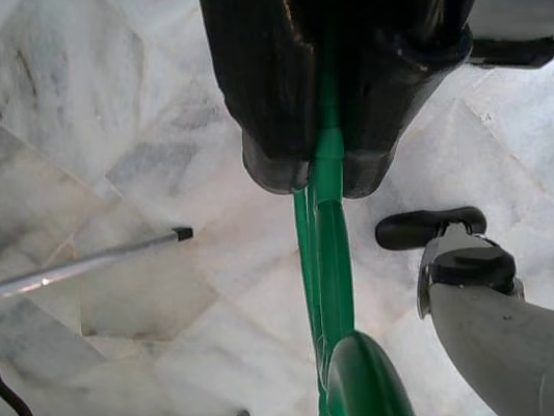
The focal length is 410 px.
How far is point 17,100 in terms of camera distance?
0.784m

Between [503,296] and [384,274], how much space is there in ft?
1.523

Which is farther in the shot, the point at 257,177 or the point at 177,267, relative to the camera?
the point at 177,267

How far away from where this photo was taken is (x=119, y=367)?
884 millimetres

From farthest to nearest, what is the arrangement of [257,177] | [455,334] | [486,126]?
[486,126]
[455,334]
[257,177]

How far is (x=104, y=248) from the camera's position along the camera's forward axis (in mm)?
818

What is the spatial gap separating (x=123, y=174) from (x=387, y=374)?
787 mm

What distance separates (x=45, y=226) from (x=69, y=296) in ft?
0.505

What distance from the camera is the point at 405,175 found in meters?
0.709

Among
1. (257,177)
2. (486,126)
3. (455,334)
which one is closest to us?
(257,177)

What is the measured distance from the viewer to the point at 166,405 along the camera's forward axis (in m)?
0.892

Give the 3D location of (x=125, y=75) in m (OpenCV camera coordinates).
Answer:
(-0.269, -0.235, 0.742)

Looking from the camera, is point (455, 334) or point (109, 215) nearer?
point (455, 334)

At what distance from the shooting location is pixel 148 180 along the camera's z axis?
0.777m

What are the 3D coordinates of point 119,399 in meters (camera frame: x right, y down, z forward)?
(-0.350, 0.425, 0.907)

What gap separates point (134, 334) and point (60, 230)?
258mm

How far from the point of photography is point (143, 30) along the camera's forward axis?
0.723 m

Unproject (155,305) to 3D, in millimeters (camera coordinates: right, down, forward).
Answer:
(-245, 196, 833)

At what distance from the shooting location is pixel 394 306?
2.557 feet

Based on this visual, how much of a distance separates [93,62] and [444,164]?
25.34 inches

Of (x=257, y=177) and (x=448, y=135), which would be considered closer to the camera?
(x=257, y=177)

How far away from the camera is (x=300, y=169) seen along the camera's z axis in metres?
0.080

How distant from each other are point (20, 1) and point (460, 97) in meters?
0.780
